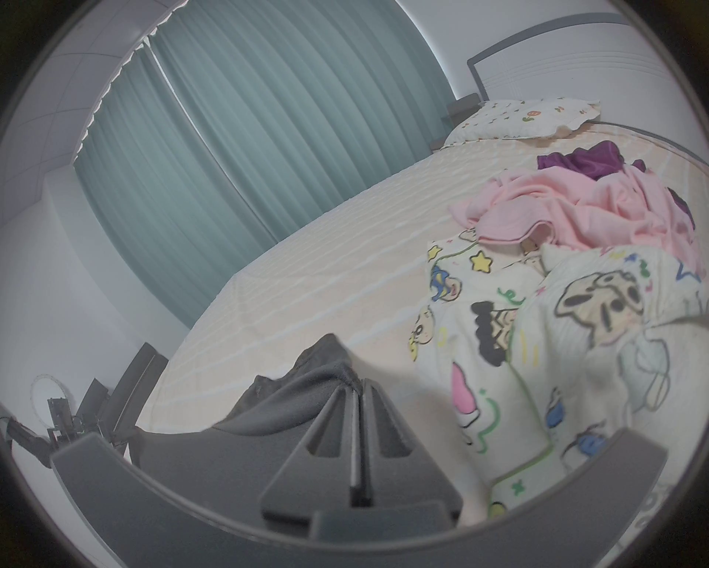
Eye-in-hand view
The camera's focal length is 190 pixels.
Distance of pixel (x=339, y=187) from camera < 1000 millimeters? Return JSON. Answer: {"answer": false}
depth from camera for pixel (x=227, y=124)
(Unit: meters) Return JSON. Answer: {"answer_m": 0.910}
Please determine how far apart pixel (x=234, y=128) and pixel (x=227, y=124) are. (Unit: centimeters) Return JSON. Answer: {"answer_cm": 6.6}
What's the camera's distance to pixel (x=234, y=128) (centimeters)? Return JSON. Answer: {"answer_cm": 93.5}
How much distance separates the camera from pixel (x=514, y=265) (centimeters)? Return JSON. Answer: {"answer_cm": 12.0}
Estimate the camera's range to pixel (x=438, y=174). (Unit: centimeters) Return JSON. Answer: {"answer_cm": 53.8}
